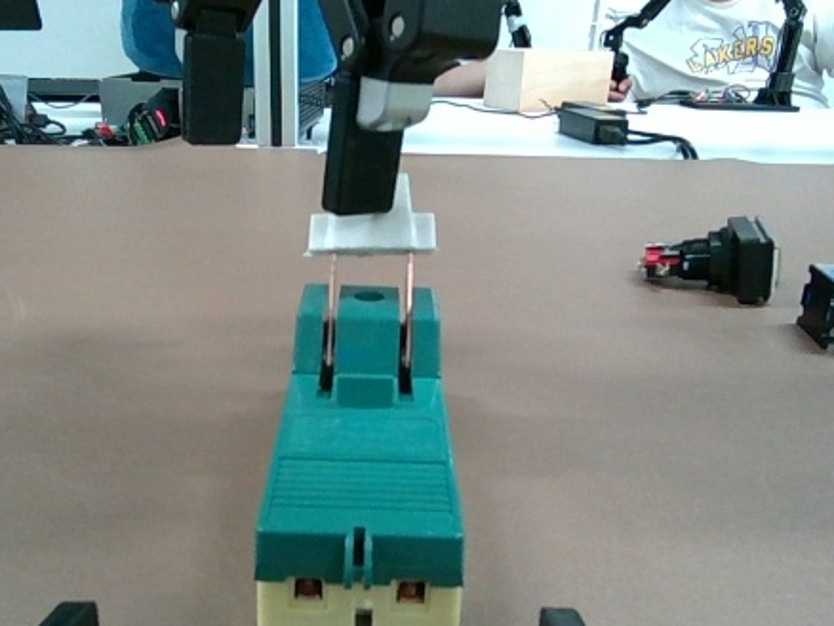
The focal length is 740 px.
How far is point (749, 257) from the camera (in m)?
0.359
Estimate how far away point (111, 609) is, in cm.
16.7
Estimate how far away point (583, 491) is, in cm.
21.4
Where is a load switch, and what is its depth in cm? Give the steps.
Pixel: (358, 474)
Edges: (271, 461), (454, 461)
Span in the image = 454 - 271 = 183 px
True span ≈ 4.2 cm
Depth = focal length · true span / span in the image = 740 · 4.2 / 183 = 17.0 cm
